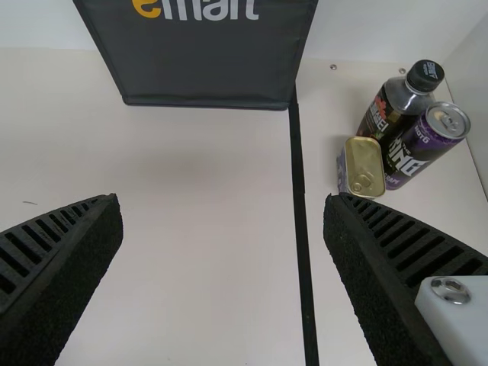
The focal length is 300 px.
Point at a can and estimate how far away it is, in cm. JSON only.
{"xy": [443, 126], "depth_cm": 35.4}
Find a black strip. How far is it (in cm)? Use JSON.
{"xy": [295, 137], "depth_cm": 51.4}
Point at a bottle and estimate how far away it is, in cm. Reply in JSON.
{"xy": [404, 97], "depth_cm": 39.4}
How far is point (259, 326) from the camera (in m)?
0.388
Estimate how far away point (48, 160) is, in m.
0.473
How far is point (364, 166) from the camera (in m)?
0.443
